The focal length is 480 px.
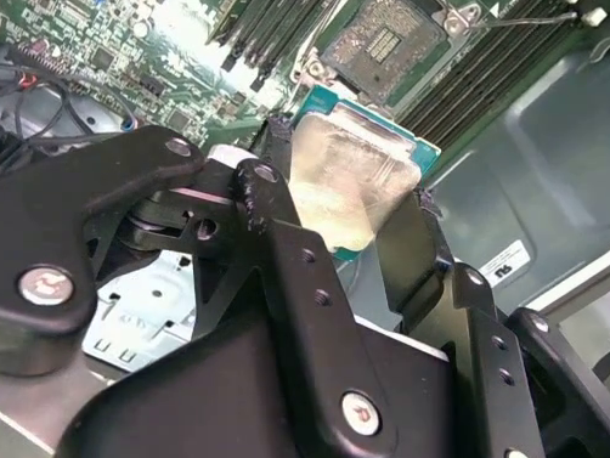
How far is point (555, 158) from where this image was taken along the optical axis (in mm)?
255

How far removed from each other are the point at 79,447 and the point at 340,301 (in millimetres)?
43

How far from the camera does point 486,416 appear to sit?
7.4 centimetres

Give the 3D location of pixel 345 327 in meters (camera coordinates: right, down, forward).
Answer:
(0.006, 0.015, 0.076)

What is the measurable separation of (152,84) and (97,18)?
1.88 inches

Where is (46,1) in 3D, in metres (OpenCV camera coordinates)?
(-0.151, -0.133, 0.276)

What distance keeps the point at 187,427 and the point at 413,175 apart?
10.8cm

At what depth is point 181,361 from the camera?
0.066m

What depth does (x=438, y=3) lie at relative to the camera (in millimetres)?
267

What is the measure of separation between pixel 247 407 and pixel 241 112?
0.895 ft

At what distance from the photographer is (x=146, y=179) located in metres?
0.090

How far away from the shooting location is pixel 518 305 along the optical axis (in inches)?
8.78

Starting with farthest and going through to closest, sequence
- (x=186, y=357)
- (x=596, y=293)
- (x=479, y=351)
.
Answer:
(x=596, y=293) > (x=479, y=351) > (x=186, y=357)

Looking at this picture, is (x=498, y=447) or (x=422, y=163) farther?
(x=422, y=163)

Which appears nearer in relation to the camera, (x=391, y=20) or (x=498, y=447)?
(x=498, y=447)

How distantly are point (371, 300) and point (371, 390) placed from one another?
0.871 ft

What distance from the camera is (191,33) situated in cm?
28.4

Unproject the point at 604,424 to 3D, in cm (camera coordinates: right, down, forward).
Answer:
(5.6, 3.7, 9.0)

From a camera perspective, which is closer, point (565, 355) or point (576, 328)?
point (565, 355)

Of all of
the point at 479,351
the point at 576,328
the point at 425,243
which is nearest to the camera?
the point at 479,351

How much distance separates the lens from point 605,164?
0.226 meters

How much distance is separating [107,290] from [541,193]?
0.262 m

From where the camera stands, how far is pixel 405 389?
8.0 centimetres
